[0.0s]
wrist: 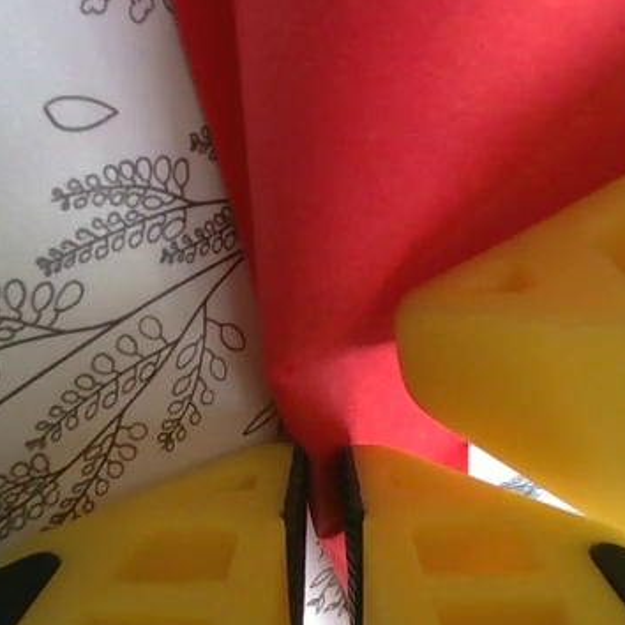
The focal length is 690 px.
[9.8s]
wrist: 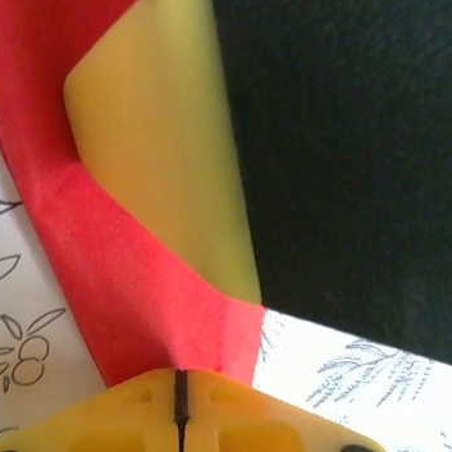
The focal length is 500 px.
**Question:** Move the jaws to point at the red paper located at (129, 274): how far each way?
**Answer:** left: 9 mm; up: 24 mm

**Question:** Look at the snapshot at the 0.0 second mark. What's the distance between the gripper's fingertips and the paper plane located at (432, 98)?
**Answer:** roughly 54 mm

